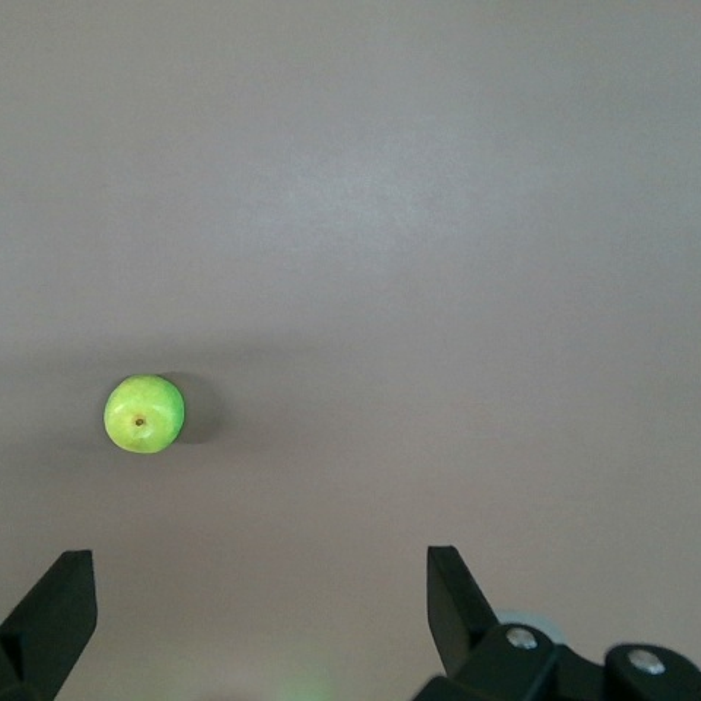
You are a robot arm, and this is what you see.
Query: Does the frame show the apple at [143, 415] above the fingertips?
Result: yep
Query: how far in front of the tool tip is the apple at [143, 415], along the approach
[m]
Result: about 0.403 m
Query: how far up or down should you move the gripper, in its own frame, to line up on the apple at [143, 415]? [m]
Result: 0.050 m down
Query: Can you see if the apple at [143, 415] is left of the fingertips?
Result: yep
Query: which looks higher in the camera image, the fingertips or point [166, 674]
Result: the fingertips
